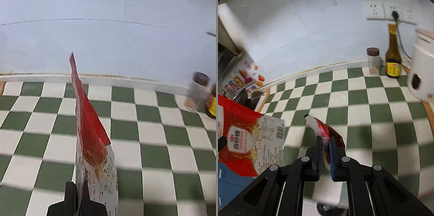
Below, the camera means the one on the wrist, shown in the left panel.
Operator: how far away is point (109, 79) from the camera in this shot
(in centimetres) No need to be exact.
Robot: 71 cm.
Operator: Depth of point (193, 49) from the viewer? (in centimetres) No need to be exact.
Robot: 62 cm.
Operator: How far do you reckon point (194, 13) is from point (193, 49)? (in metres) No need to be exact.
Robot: 0.13 m.
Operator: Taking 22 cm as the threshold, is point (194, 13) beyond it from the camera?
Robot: Yes.
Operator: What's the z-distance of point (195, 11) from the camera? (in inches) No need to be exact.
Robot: 21 in.
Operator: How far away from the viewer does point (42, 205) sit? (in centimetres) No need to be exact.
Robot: 35 cm.
